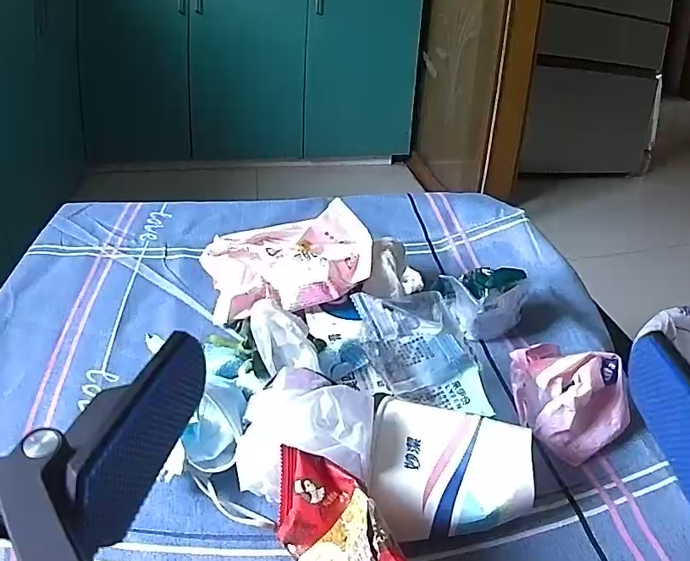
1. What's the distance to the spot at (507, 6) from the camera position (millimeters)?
About 1141 millimeters from the camera.
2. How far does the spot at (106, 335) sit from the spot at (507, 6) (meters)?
About 1.216 meters apart.
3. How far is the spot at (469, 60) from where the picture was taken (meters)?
I'd say 1.420 meters.
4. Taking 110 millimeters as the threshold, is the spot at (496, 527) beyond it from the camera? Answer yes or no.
yes
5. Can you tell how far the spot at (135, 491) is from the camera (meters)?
The spot at (135, 491) sits about 0.081 meters away.
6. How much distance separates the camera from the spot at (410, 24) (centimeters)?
Estimated at 171.4 centimeters.
